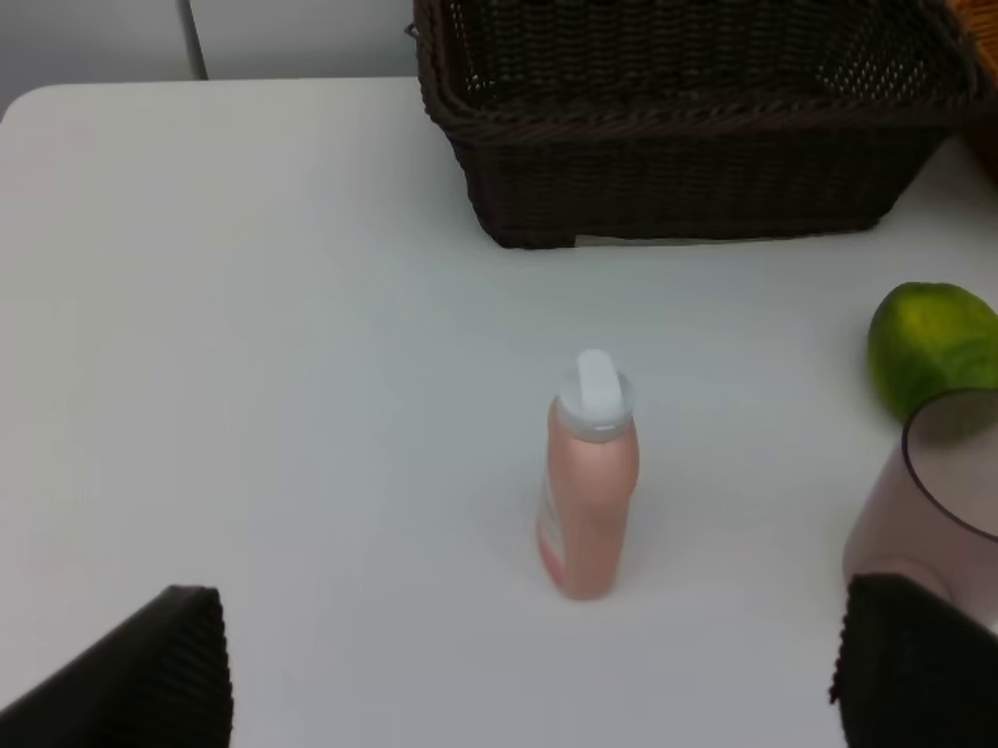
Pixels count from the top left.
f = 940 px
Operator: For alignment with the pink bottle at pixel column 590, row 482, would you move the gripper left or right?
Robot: right
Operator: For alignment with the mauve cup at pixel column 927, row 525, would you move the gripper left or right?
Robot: right
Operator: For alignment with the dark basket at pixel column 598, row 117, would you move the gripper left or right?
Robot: right
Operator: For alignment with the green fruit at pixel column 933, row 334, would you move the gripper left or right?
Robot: right
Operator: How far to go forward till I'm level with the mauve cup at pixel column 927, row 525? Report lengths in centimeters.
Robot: approximately 18.4 centimeters
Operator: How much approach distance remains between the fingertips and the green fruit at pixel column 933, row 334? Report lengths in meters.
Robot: approximately 0.307 meters
